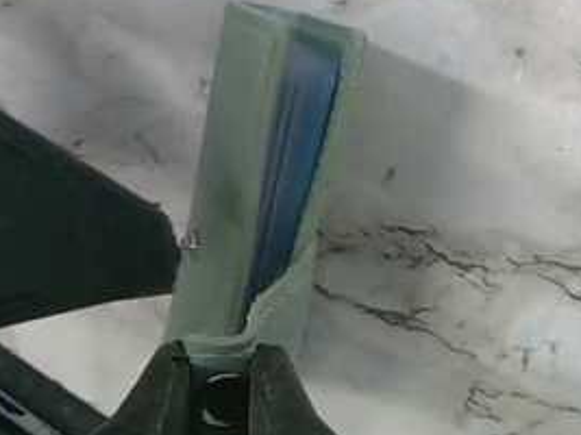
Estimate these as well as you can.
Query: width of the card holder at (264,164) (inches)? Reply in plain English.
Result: The card holder at (264,164) has a width of 1.1 in.
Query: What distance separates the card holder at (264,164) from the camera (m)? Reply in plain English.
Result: The card holder at (264,164) sits 0.170 m from the camera.
